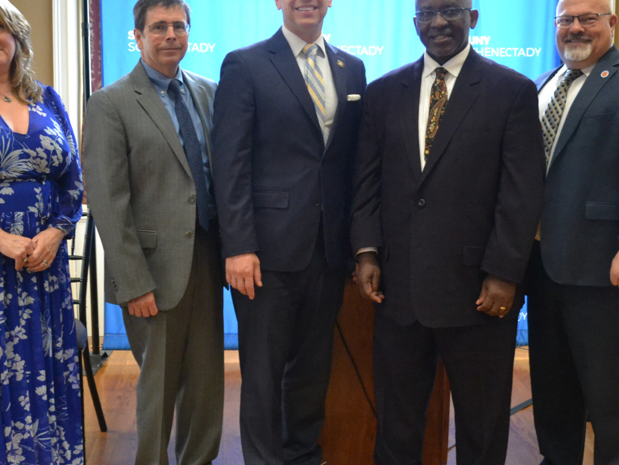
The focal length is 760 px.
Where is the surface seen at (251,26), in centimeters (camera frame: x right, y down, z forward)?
(-34, -121, 439)

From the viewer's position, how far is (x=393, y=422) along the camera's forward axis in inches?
93.7

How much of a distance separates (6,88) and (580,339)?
6.19 ft

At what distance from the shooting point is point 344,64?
2415 mm

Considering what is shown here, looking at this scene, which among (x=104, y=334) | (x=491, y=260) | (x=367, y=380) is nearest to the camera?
(x=491, y=260)

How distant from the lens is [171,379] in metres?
2.41

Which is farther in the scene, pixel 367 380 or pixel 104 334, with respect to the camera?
pixel 104 334

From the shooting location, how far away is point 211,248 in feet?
7.97

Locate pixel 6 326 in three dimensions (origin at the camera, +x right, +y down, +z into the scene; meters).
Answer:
(-0.89, 0.28, 2.20)

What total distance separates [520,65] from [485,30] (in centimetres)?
30

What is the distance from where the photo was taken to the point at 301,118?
227 cm

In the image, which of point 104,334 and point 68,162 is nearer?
point 68,162

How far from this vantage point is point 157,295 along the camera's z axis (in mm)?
2306

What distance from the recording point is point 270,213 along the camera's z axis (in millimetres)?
2270

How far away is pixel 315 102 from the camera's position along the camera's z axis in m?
2.33

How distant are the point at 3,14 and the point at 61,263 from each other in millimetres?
769

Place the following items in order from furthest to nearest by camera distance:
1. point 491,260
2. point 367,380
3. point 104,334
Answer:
point 104,334 > point 367,380 > point 491,260

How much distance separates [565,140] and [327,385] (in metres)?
1.09

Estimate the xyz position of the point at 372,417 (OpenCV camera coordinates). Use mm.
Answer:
(231, 682, 2868)

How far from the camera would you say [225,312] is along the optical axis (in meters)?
4.68

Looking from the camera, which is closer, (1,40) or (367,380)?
(1,40)

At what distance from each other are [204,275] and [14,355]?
62 cm

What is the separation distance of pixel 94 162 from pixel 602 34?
1.56 m
